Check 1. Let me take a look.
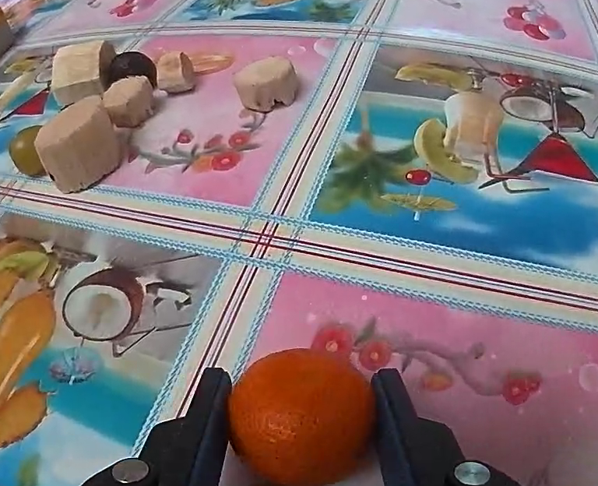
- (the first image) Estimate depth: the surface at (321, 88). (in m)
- ~0.216 meters
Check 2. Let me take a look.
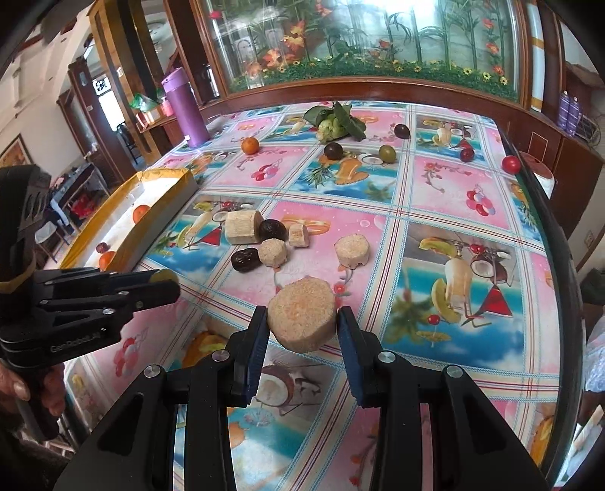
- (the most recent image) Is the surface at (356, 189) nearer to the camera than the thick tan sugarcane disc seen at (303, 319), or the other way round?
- the thick tan sugarcane disc seen at (303, 319)
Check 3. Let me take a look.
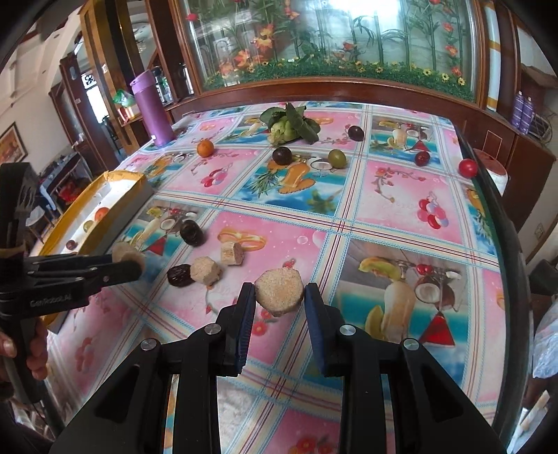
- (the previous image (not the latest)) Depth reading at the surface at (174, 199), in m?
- ~0.289 meters
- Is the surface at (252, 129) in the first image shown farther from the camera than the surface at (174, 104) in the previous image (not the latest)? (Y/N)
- N
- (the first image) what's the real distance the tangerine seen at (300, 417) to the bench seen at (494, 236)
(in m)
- ~0.096 meters
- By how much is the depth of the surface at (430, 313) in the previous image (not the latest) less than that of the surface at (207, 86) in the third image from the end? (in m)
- 0.084 meters
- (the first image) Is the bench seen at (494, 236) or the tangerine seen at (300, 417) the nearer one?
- the tangerine
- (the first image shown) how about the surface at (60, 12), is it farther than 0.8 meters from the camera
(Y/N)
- N
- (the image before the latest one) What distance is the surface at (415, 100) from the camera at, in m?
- ~0.846 meters
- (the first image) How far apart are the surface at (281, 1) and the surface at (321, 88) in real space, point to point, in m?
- ~0.115 meters
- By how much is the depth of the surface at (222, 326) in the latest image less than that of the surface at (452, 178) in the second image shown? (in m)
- 0.161 meters
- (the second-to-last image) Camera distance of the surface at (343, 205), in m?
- ~0.239 meters
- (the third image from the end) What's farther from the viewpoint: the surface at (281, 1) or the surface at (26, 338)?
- the surface at (281, 1)
